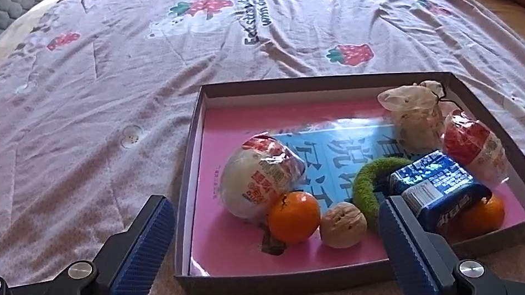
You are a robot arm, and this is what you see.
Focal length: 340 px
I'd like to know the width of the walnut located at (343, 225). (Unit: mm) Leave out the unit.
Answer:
34
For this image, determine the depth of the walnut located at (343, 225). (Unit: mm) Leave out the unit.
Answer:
220
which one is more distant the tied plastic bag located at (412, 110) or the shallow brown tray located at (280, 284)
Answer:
tied plastic bag
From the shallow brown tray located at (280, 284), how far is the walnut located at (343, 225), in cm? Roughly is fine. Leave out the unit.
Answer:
6
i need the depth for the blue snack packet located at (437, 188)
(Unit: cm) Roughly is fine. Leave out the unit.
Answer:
22
